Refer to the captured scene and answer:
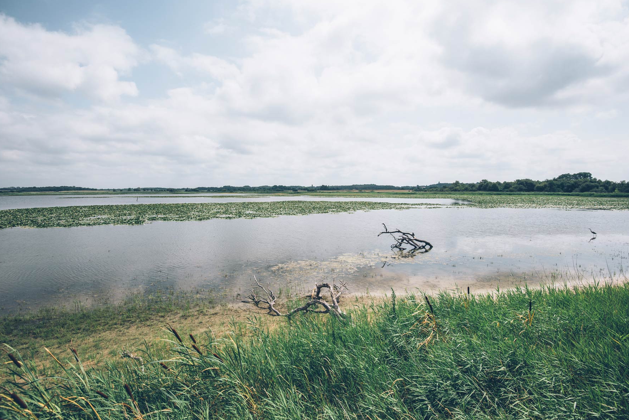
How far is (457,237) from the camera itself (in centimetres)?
2566

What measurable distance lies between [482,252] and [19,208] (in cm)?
8947

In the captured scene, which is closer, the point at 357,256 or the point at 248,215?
the point at 357,256

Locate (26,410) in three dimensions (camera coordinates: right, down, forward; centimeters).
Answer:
(-281, 197, 246)

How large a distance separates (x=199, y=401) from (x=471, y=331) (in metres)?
5.79

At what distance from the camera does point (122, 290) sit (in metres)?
13.2

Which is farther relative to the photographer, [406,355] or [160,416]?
[406,355]

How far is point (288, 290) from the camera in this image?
13.0 meters

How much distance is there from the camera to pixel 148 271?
16103 mm

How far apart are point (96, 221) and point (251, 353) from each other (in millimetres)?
45062

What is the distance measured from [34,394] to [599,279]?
2184cm

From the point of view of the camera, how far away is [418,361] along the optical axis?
4589 mm

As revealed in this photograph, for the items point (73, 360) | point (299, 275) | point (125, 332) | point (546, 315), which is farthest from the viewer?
point (299, 275)

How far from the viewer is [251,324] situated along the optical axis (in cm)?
605

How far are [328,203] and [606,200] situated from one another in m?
84.0

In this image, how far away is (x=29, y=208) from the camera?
54.8 m

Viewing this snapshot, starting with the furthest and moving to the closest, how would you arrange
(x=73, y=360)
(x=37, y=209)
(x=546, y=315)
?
1. (x=37, y=209)
2. (x=73, y=360)
3. (x=546, y=315)

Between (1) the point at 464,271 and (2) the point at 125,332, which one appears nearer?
(2) the point at 125,332

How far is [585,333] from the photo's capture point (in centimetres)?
510

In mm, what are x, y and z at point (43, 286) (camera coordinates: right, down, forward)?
(-14736, 4200, 13767)

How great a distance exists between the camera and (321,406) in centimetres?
395

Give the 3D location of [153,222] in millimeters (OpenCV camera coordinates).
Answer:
(-23590, 1975, 37051)

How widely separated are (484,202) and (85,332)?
86.0m
